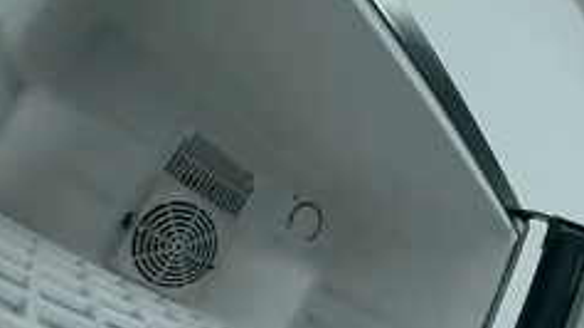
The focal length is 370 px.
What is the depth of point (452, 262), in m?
0.341
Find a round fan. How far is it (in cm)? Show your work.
Position in the image: (173, 242)
Endpoints: (131, 245), (218, 245)
Size in pixels = 218 - 131 = 87 px
True size: about 8.0 cm
Depth = focal length * true size / size in pixels = 370 * 8.0 / 87 = 34.0 cm
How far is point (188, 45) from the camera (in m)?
0.268
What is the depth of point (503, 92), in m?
0.950
